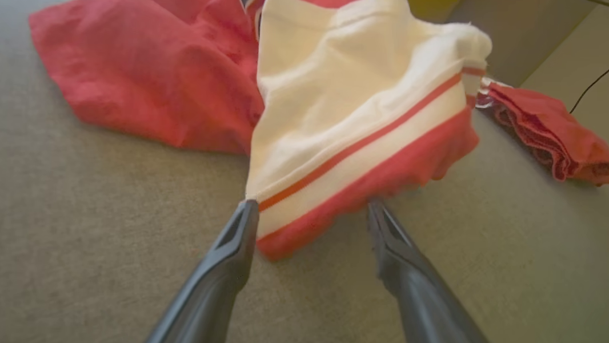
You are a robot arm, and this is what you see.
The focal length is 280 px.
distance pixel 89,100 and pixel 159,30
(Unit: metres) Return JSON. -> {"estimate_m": 0.051}
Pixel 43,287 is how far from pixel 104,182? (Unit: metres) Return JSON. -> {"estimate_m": 0.050}
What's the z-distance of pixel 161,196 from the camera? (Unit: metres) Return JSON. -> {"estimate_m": 0.139}
